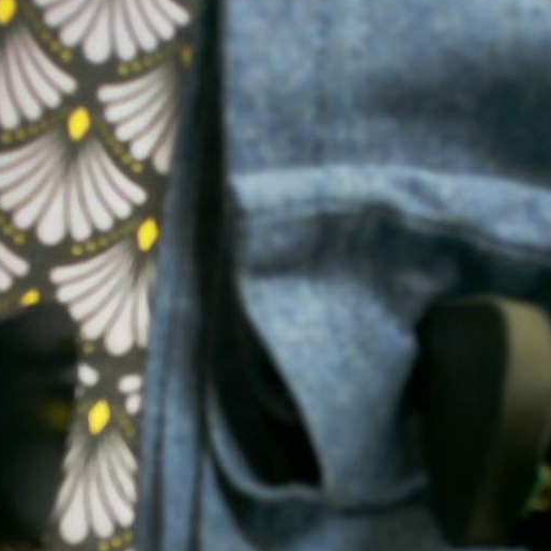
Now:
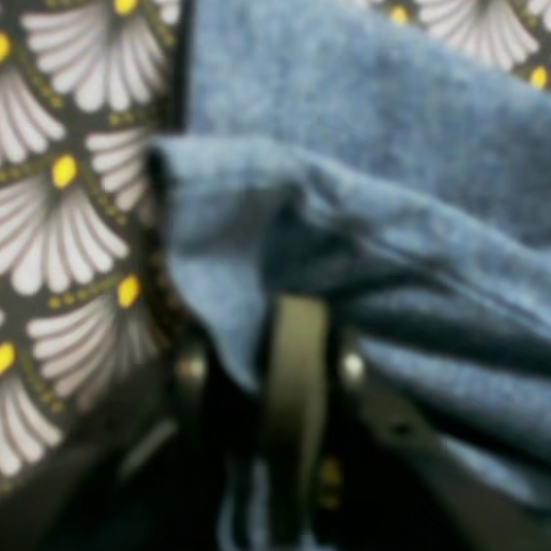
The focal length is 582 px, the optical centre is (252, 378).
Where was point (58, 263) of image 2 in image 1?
[79, 213]
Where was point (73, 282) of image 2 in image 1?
[94, 230]
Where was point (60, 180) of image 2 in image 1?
[76, 132]
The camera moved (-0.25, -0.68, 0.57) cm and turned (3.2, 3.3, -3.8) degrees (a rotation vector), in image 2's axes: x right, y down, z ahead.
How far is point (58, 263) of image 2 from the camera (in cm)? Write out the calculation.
Same point in image 1: (79, 213)
Lens distortion: small
With the camera's turn undone = (79, 213) rotated by (-3.2, -3.3, 3.8) degrees = (55, 233)
Disparity in y = 233 − 263 = -30 px
Pixels from centre = 233 − 378 = -145 px
Depth = (focal length × move down − pixels from centre × move ahead) ÷ disparity = (582 × (-0.68) − (-145) × 0.57) ÷ (-30) = (-395.76 − (-82.65)) ÷ (-30) = -313.11 ÷ (-30) = 10.4 cm
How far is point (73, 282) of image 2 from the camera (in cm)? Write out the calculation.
Same point in image 1: (94, 230)
Lens distortion: small
With the camera's turn undone = (94, 230) rotated by (-3.2, -3.3, 3.8) degrees = (69, 251)
Disparity in y = 251 − 282 = -31 px
Pixels from centre = 251 − 378 = -127 px
Depth = (focal length × move down − pixels from centre × move ahead) ÷ disparity = (582 × (-0.68) − (-127) × 0.57) ÷ (-31) = (-395.76 − (-72.39)) ÷ (-31) = -323.37 ÷ (-31) = 10.4 cm
